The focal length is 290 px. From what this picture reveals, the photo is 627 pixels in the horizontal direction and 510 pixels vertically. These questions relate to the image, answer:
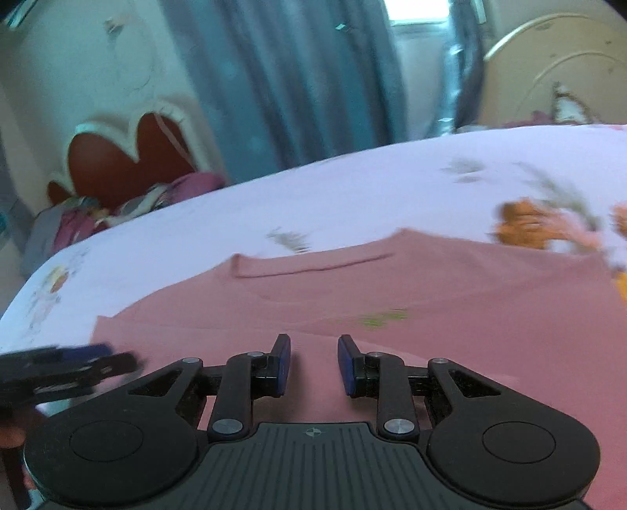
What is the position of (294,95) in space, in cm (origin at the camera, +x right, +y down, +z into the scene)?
(-8.0, -72.2, 103.4)

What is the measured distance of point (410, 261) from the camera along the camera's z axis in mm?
238

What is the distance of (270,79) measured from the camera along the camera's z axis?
0.98 meters

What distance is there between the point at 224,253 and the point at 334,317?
0.17 m

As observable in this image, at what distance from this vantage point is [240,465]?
4.6 cm

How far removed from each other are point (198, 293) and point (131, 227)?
1.145 ft

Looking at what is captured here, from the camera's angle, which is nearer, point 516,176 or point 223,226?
point 516,176

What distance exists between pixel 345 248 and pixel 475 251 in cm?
11.9

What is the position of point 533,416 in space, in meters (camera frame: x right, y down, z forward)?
(0.054, 0.035, 0.050)

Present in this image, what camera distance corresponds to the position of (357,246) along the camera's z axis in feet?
0.88

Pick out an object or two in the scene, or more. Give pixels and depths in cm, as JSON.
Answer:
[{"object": "red headboard", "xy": [125, 161], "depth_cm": 124.4}, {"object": "bed", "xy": [352, 196], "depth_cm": 33.6}]

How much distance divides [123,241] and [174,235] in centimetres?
15.5

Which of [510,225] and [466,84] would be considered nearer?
[510,225]

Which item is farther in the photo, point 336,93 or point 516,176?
point 336,93

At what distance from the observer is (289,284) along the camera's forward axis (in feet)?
0.84

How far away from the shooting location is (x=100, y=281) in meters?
0.38

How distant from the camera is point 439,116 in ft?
3.37

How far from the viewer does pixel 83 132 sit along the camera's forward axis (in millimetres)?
1111
